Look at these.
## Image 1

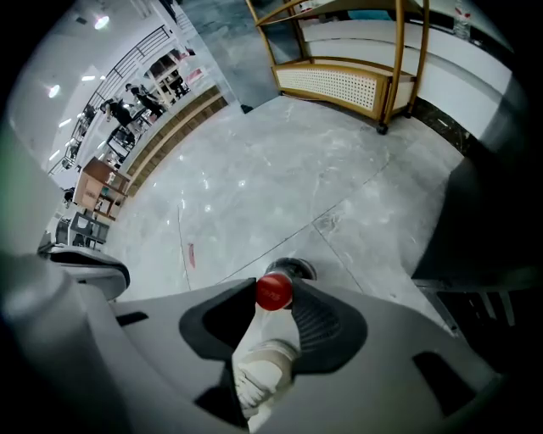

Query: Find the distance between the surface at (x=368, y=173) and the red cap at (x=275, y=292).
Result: roughly 361 mm
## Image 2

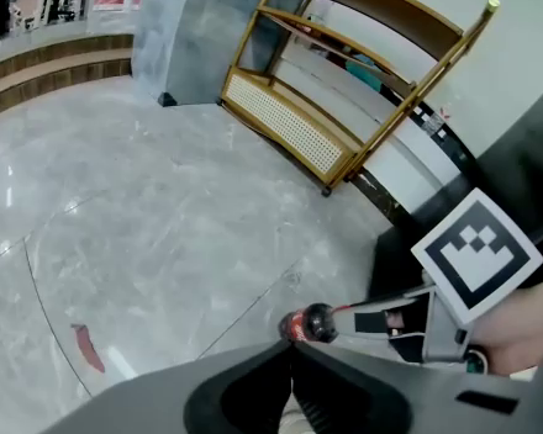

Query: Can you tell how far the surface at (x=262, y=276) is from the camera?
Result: roughly 386 mm
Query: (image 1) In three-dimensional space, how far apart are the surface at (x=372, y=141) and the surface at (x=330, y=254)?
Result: roughly 388 mm
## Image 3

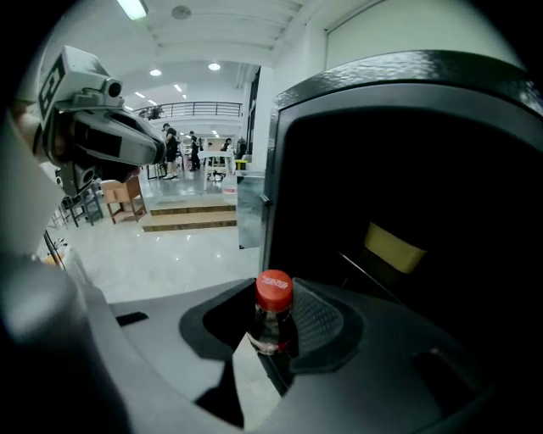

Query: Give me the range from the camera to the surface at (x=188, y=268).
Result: roughly 1092 mm
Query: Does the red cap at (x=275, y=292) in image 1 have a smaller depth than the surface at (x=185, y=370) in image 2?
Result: nope
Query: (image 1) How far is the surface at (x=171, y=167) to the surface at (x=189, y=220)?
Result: roughly 645 mm
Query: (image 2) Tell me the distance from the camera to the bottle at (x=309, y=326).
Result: roughly 197 mm
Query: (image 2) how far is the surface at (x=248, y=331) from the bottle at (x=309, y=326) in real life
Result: roughly 158 mm
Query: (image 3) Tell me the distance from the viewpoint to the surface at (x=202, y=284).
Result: roughly 968 mm
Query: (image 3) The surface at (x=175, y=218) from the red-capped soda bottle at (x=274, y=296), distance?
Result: roughly 2240 mm
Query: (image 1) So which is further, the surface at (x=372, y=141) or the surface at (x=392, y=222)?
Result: the surface at (x=372, y=141)
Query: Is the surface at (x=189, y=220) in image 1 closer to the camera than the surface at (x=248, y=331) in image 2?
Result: nope
